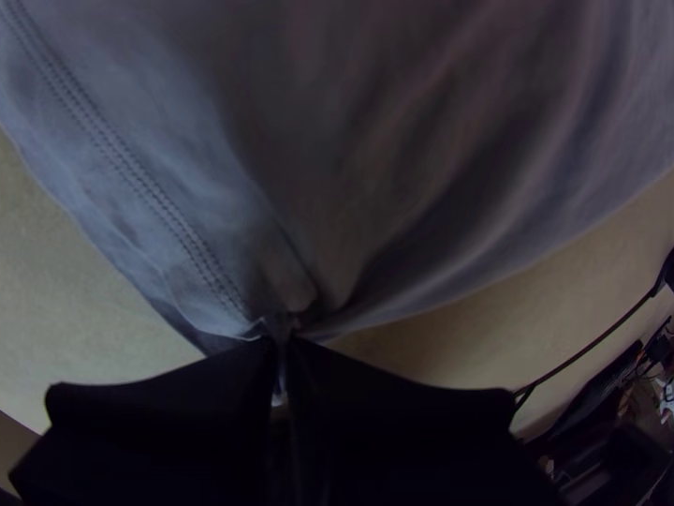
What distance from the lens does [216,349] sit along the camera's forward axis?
111 mm

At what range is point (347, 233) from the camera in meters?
0.092

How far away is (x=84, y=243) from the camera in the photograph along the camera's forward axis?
7.6cm

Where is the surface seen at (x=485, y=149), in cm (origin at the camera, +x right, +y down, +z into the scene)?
(4.3, -2.9, 8.2)

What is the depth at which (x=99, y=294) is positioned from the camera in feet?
0.291

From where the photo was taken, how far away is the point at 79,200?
67mm

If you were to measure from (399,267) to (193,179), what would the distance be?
6.5cm

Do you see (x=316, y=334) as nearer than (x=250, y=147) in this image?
No

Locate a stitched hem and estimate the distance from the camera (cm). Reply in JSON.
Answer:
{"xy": [123, 164], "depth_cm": 6.4}

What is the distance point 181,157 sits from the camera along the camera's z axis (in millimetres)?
69

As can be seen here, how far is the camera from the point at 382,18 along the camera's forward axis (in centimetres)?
5.7

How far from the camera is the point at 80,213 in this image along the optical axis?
6.9cm

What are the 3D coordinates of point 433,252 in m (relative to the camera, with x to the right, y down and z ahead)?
(0.030, 0.000, 0.098)

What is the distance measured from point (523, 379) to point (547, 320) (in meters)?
0.069

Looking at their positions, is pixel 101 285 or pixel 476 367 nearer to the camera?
pixel 101 285

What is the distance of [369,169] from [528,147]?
4.9 cm

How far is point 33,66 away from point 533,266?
0.181m

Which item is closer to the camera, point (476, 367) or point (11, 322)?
point (11, 322)
